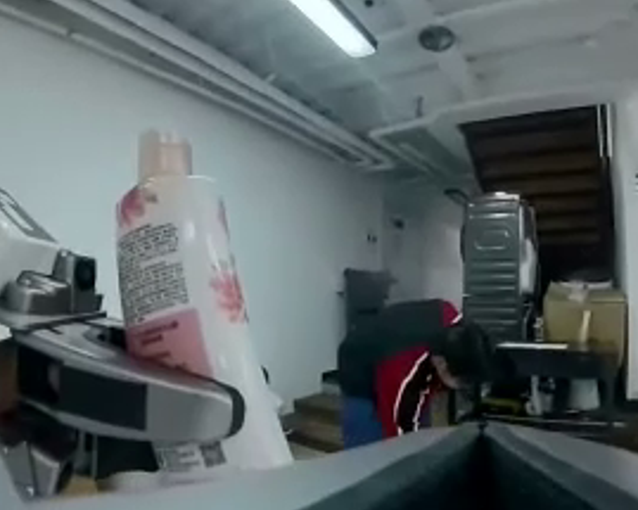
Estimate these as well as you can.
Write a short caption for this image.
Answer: Gripper beside a floral-print bottle
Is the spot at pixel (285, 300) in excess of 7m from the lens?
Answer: no
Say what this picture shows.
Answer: A robot gripper is beside a white bottle with pink flower designs, while a person in a red and dark jacket bends over in the room behind.
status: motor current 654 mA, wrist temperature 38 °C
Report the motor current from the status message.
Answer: 654 mA
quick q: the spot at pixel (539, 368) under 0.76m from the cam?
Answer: no
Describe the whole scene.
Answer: In the foreground, a grey gripper is next to a tilted white bottle with a pink cap and floral print. Behind it, a person in a red and dark jacket bends over near a cardboard box and a tall grey ribbed object. The room has white walls, pipes along the ceiling, a bright strip light and the underside of a dark staircase.
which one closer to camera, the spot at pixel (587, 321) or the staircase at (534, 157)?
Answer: the spot at pixel (587, 321)
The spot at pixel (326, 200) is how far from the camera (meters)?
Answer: 3.96m
